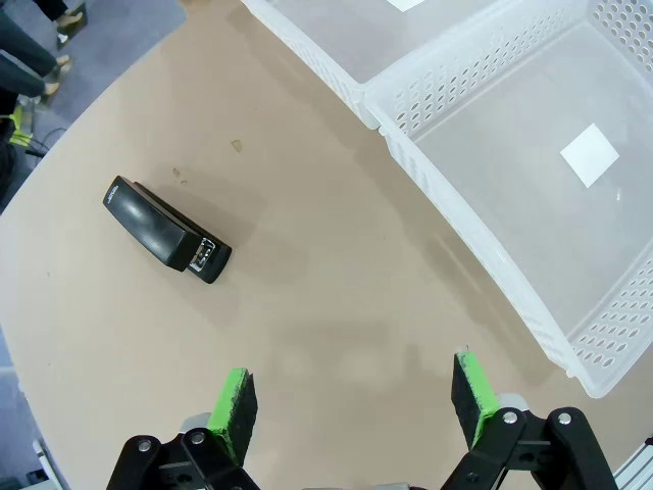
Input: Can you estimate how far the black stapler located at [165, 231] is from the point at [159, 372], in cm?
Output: 12.5 cm.
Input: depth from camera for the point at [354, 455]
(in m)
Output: 0.241 m.
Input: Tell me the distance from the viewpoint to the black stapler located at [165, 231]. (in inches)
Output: 9.0 in.
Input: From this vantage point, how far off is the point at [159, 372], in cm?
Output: 27.4 cm.
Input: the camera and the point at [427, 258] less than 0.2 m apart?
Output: No.
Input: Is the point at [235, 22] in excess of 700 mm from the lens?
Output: No.
